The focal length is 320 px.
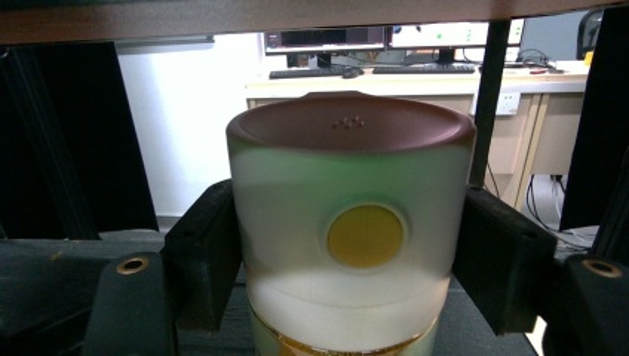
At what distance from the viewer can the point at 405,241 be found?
6.8 cm

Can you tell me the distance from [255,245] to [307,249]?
0.049 ft

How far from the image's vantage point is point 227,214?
0.083 meters

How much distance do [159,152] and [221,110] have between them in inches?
15.34

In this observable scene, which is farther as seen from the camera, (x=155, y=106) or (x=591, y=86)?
(x=155, y=106)

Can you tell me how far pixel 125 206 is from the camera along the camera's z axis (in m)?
1.234

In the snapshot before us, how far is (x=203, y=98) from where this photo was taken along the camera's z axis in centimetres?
138.8

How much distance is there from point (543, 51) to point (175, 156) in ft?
5.763

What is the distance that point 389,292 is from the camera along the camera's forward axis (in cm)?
7.3

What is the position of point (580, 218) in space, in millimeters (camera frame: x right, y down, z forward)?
(931, 138, 1111)

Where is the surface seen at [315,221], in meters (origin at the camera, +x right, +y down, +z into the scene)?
(0.000, 0.009, 0.066)

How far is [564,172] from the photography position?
1323 millimetres

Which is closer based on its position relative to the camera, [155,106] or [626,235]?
[626,235]

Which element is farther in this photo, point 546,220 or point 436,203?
point 546,220

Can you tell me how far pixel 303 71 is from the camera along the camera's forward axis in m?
1.450

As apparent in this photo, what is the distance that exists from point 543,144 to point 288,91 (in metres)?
1.048

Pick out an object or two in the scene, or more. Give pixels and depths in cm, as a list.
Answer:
- white cup (352, 229): 6.5 cm

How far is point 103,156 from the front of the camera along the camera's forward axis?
3.751 feet
